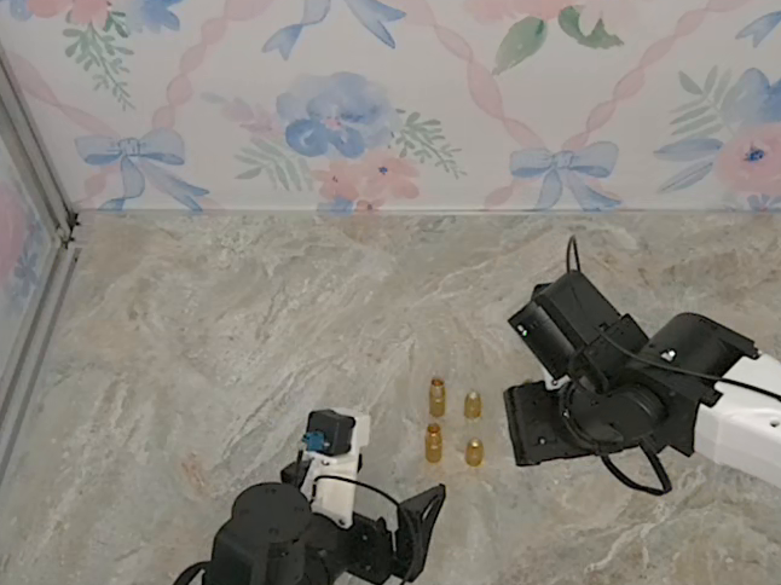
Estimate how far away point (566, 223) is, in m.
1.23
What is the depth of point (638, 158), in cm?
120.9
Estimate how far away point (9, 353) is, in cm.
115.5
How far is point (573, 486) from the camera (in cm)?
97.9
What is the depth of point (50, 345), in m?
1.13
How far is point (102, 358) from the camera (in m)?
1.09
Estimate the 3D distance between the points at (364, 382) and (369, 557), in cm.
35.2
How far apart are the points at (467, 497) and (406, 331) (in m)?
0.23
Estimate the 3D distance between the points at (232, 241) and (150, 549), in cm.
43.6
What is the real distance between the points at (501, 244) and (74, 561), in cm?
63.8
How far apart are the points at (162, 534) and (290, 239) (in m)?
0.43
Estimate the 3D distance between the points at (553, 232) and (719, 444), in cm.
69.8
